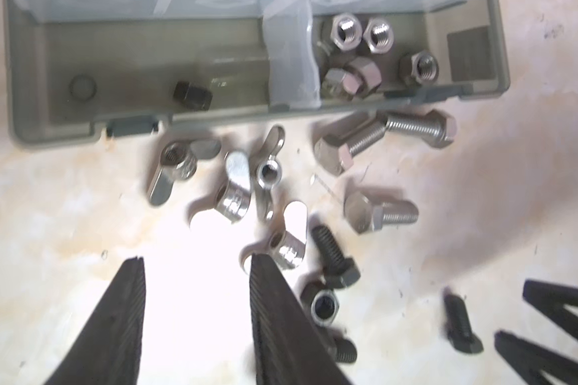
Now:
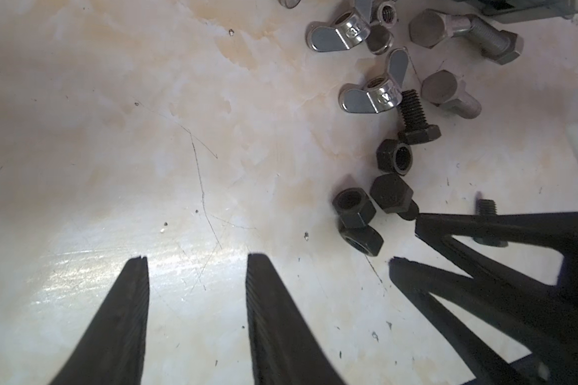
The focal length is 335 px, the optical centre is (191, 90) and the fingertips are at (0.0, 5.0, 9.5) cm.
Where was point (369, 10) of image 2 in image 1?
[246, 177]
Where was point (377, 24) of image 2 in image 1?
[259, 187]
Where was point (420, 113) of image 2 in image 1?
[336, 250]
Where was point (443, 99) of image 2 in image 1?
[362, 228]
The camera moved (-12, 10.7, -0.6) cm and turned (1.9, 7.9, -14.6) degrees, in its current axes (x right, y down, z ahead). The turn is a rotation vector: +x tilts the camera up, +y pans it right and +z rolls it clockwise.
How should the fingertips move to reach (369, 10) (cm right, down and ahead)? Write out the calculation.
In image 1: (246, 177)
Lens distortion: small
Corrected for the turn = (246, 177) rotated by (-1.9, -7.9, 14.6) degrees = (175, 193)
Shift in x = 175 - 369 = -194 px
Pixels from centre = 175 - 191 = -16 px
Depth = (focal length · move right - pixels from centre · move ahead) / shift = (335 · (-12) - (-16) · (-0.6)) / (-194) = (-4020 - 9.6) / (-194) = -4029.6 / (-194) = 20.8 cm
Right of the camera ≈ 11.1 cm
Down from the camera ≈ -4.7 cm
From the fingertips = (right, down, depth) - fingertips = (11.1, -4.7, 20.8) - (0.0, 5.0, 9.5) = (11.1, -9.7, 11.3) cm
Would closing now pinch that exact spot? no
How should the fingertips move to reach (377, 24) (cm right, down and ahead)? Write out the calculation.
In image 1: (259, 187)
Lens distortion: small
Corrected for the turn = (259, 187) rotated by (-1.9, -7.9, 14.6) degrees = (185, 206)
Shift in x = 185 - 377 = -192 px
Pixels from centre = 185 - 191 = -6 px
Depth = (focal length · move right - pixels from centre · move ahead) / shift = (335 · (-12) - (-6) · (-0.6)) / (-192) = (-4020 - 3.6) / (-192) = -4023.6 / (-192) = 21.0 cm
Right of the camera ≈ 11.8 cm
Down from the camera ≈ -3.9 cm
From the fingertips = (right, down, depth) - fingertips = (11.8, -3.9, 21.0) - (0.0, 5.0, 9.5) = (11.8, -8.9, 11.5) cm
Would closing now pinch that exact spot? no
